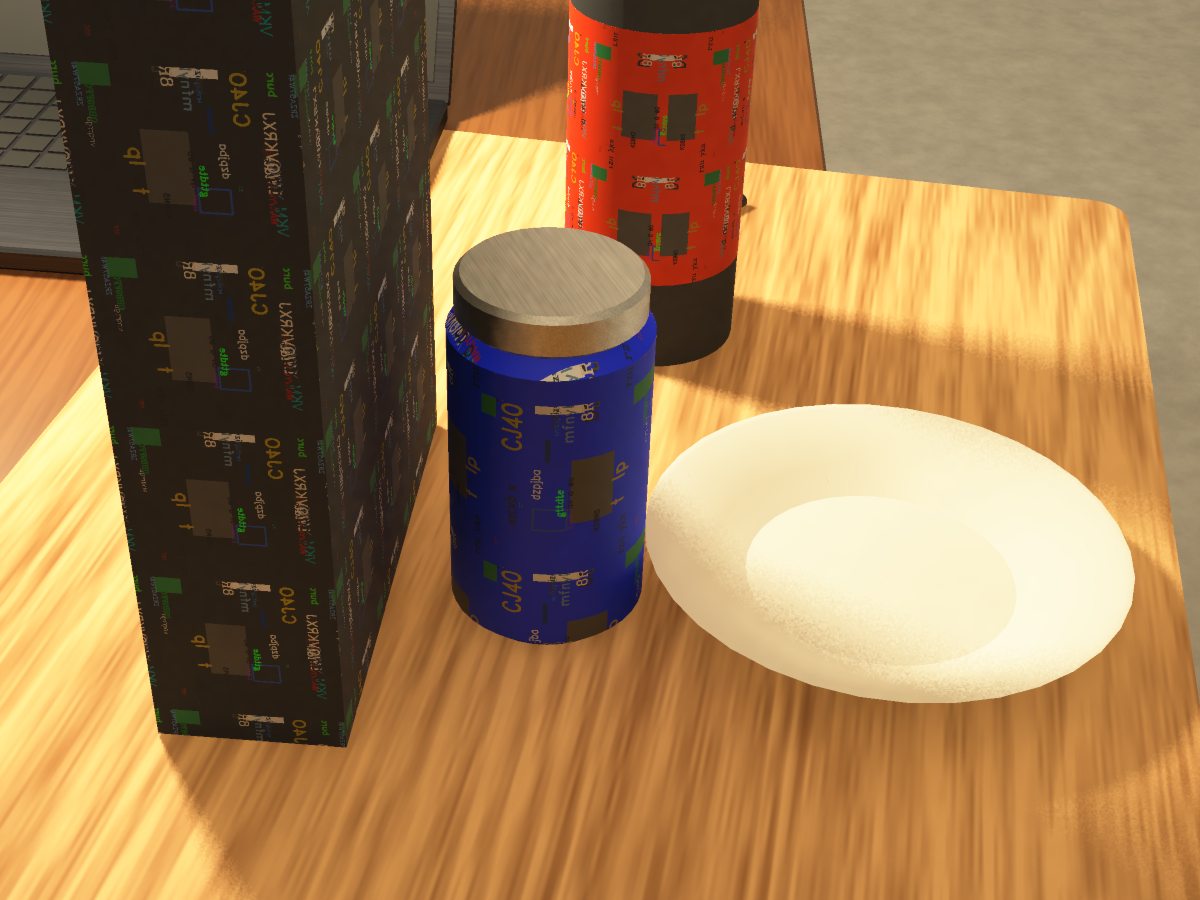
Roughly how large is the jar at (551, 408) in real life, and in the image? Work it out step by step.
Real span: about 14.0 cm
Edge pixels: (551, 227), (551, 644)
Apparent span = 644 - 227 = 417 px
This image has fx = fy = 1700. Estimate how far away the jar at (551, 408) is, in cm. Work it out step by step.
Distance = focal length * real span / apparent span = 1700 * 14.0 / 417 = 57.1 cm
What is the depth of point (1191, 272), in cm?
279.7
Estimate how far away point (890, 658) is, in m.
0.579
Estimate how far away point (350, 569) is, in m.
0.526
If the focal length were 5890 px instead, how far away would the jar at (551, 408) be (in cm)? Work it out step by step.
Distance = focal length * real span / apparent span = 5890 * 14.0 / 417 = 197.7 cm
